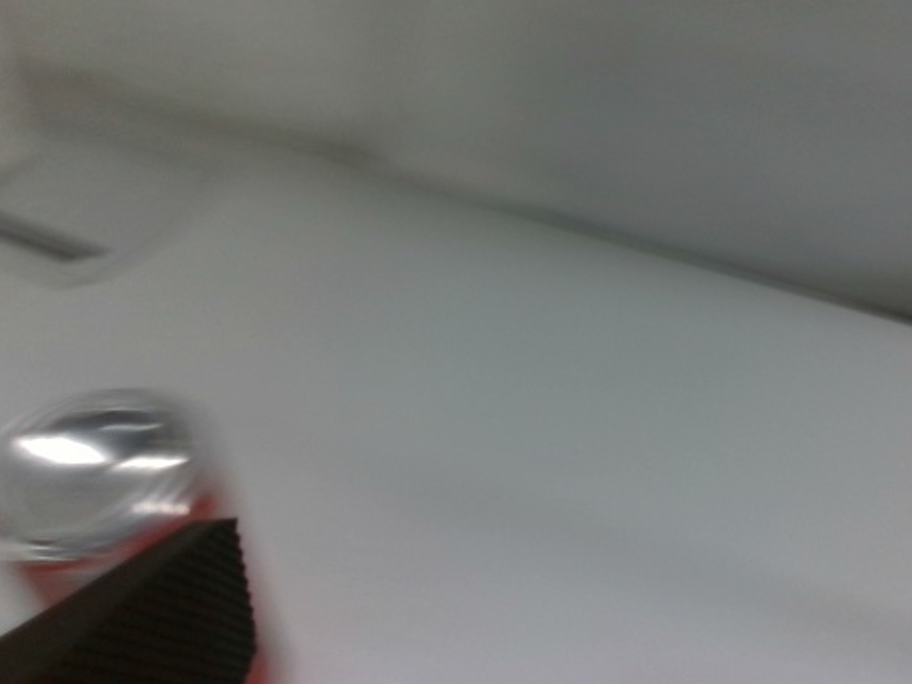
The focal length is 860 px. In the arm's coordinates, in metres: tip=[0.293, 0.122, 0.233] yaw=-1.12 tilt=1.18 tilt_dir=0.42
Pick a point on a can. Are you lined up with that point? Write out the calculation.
Can: pixel (95, 477)
Spot straight below the gripper: below the picture
Offset right in the picture ≈ -0.129 m
Offset up in the picture ≈ 0.078 m
Picture right, in the arm's axes = (cos(yaw), sin(yaw)) = (cos(-1.12), sin(-1.12)) = (0.436, -0.900)
Picture up, in the arm's axes = (-sin(yaw), cos(yaw)) = (0.900, 0.436)
Move = offset right × picture right + offset up × picture up = -0.129 × (0.436, -0.900) + 0.078 × (0.900, 0.436) = (0.014, 0.150) m
Goal = tip + move = (0.293, 0.122) + (0.014, 0.150) = (0.307, 0.272) m
Distance to move = √(0.014² + 0.150²) = 0.151 m
Lined up (within 0.02 m)? 0.151 ≥ 0.02, so no
